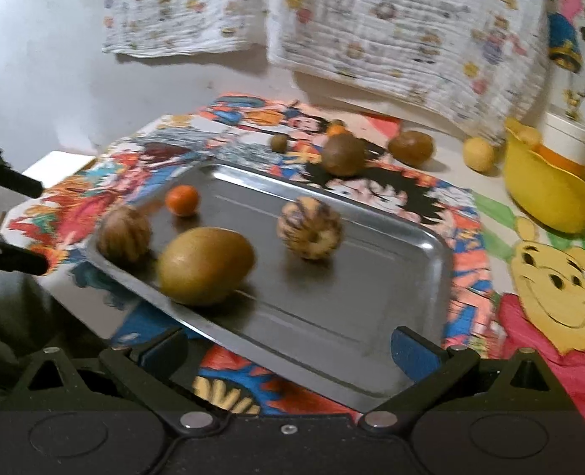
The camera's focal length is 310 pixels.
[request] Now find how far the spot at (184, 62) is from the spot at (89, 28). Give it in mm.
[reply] 417 mm
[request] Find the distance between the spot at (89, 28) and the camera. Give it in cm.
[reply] 62.6 cm
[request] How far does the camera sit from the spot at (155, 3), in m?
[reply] 0.517 m
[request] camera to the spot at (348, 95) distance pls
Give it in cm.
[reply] 51.4 cm
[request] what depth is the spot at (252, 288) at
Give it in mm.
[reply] 241 mm
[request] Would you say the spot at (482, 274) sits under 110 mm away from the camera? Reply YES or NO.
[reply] NO
